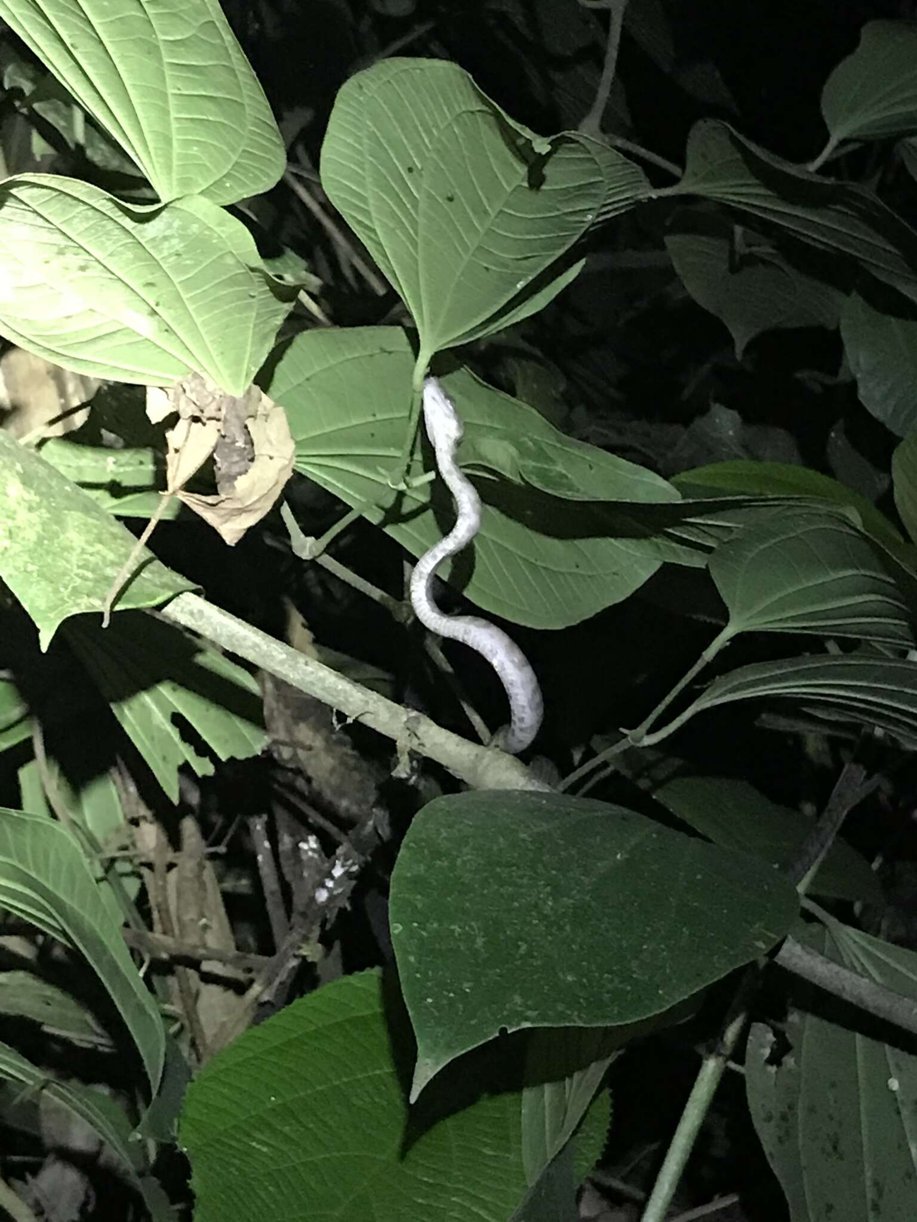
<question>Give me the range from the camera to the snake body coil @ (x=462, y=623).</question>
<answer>Its depth is about 74.7 centimeters.</answer>
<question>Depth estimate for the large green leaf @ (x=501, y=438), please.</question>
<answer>The camera is 66.4 centimeters from the large green leaf @ (x=501, y=438).</answer>
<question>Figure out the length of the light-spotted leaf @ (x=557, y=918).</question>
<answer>Roughly 14.6 centimeters.</answer>
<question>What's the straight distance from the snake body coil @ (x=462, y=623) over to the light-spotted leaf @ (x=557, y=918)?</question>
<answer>roughly 26.7 centimeters</answer>
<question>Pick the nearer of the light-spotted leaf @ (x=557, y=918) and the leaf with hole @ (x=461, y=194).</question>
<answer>That's the light-spotted leaf.</answer>
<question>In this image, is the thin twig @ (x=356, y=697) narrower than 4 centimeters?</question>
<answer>Yes.</answer>
